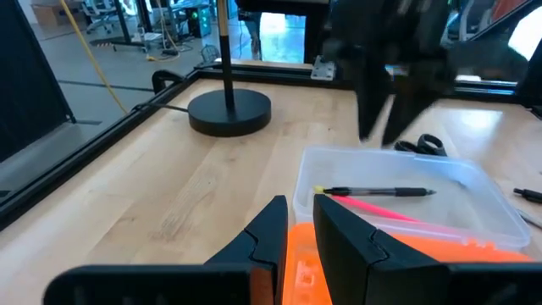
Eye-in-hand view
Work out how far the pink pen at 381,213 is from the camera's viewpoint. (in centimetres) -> About 31.3 centimetres from the camera.
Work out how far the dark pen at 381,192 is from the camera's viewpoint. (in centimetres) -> About 34.1 centimetres from the camera.
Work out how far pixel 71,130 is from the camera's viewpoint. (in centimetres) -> About 224.8 centimetres from the camera.
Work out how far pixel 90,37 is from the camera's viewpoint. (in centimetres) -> About 462.5 centimetres from the camera.
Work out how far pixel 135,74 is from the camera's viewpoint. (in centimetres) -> About 337.4 centimetres from the camera.
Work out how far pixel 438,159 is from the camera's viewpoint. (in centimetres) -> About 36.9 centimetres from the camera.
